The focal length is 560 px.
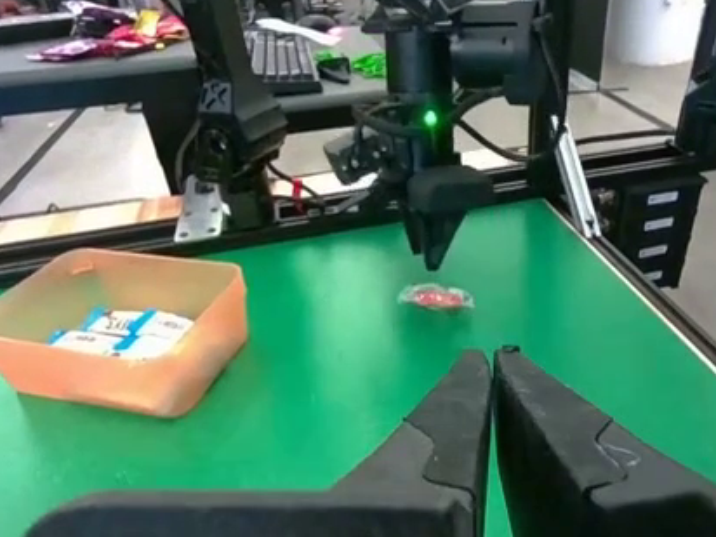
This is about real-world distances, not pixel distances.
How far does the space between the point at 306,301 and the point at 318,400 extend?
0.134 m

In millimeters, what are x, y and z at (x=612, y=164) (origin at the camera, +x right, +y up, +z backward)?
(339, 140, -712)

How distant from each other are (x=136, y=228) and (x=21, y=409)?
0.900 ft

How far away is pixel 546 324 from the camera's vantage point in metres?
0.482

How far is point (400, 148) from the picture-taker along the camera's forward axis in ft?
1.538

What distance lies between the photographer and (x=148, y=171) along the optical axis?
3086mm

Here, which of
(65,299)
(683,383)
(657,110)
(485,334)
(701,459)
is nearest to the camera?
(701,459)

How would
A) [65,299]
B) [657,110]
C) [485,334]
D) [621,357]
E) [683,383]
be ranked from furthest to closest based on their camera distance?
[657,110] → [65,299] → [485,334] → [621,357] → [683,383]

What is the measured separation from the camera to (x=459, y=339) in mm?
481

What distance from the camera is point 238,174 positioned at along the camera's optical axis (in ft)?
2.065

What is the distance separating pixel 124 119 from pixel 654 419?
401.2cm

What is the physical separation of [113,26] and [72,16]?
136 millimetres

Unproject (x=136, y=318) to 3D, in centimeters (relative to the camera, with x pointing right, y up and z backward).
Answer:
(-19.7, -4.6, -54.0)

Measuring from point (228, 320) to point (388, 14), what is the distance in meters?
0.277

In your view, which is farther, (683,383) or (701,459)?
(683,383)

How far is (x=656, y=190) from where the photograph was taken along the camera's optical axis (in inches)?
27.17

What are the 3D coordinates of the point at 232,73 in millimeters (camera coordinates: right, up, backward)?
(-121, 191, -575)

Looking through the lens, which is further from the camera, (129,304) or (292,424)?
(129,304)

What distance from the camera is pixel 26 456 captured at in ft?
1.428

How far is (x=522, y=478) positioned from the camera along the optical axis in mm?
78

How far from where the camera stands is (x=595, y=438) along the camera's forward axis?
6.6 cm

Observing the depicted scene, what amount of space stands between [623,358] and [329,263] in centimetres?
31.0

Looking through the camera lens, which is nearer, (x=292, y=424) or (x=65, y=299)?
(x=292, y=424)
